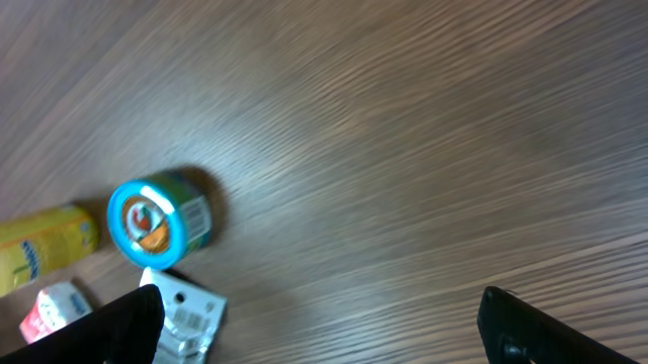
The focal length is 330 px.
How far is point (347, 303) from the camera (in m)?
0.24
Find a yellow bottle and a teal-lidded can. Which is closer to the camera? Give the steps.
Yellow bottle: at (51, 238), depth ~ 27.3 cm
Teal-lidded can: at (158, 215), depth ~ 24.0 cm
Depths: 24.0 < 27.3
Closer: teal-lidded can
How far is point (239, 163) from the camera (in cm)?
24.5
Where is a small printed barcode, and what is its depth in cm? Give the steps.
Pixel: (196, 207)
Edges: (193, 200), (202, 234)
Size in the image = sqrt((202 - 193)**2 + (234 - 200)**2) = 35 px
Physical size ~ 2.7 cm
Distance from the camera = focal length * physical size / size in the image = 330 * 2.7 / 35 = 25.5 cm
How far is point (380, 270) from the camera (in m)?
0.23
